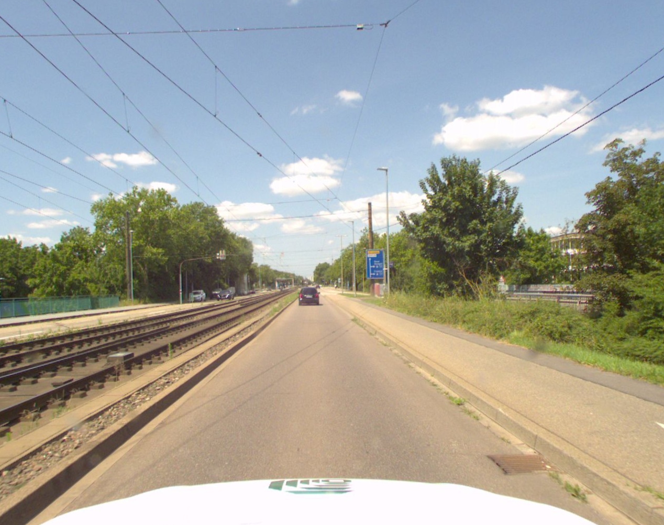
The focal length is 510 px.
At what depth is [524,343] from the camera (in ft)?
35.2

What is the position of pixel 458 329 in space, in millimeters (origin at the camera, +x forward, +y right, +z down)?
(14705, 3581, 1927)

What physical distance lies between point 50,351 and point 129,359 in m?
3.57

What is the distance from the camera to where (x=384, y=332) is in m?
15.5

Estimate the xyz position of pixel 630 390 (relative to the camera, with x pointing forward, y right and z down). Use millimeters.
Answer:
(6334, 3608, 1540)

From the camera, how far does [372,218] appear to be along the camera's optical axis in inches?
2401

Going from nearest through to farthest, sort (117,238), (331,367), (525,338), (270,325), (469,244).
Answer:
(331,367)
(525,338)
(469,244)
(270,325)
(117,238)

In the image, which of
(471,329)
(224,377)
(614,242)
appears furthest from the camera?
(614,242)

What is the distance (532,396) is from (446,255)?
14033mm

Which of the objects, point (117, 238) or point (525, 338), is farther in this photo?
point (117, 238)

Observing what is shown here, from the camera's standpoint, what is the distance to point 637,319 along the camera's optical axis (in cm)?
2090

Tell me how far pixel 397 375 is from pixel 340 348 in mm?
4292

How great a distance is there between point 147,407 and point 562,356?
7013 millimetres

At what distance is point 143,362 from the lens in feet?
34.4

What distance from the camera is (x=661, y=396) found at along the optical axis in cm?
595

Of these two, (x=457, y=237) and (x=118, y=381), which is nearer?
(x=118, y=381)

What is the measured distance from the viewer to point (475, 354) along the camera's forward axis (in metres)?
9.95

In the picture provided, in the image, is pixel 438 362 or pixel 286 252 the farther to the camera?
pixel 286 252

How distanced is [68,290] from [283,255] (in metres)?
24.4

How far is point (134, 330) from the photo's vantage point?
19.4 m

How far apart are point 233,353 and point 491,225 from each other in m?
10.7

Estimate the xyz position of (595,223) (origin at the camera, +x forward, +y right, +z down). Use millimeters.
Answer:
(28634, 14213, -2027)

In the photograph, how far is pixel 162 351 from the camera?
11.9 metres
